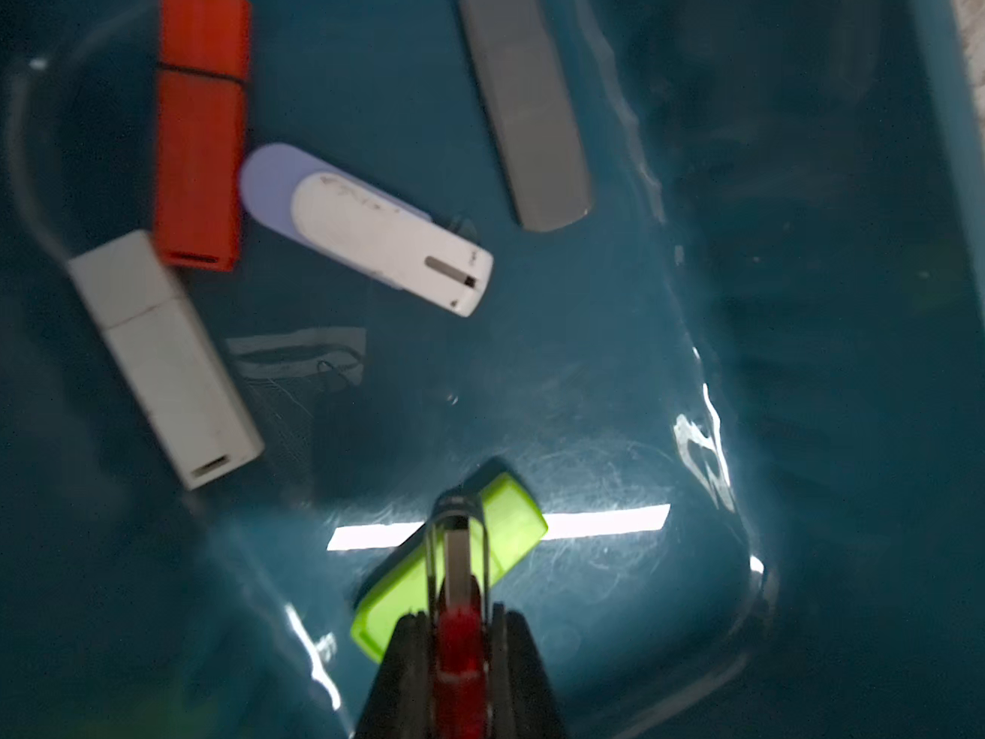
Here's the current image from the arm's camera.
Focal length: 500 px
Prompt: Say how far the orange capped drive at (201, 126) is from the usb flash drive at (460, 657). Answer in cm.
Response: About 10.9 cm.

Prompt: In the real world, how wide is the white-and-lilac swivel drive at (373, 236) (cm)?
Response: I'd estimate 1.8 cm.

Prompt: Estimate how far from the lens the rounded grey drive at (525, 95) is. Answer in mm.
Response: That's 117 mm.

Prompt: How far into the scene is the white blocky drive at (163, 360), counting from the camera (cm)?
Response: About 11.5 cm from the camera.

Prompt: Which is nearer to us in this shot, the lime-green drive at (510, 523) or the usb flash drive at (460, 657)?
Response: I'd say the usb flash drive.

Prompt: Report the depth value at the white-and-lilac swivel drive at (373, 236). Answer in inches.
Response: 4.5 in.

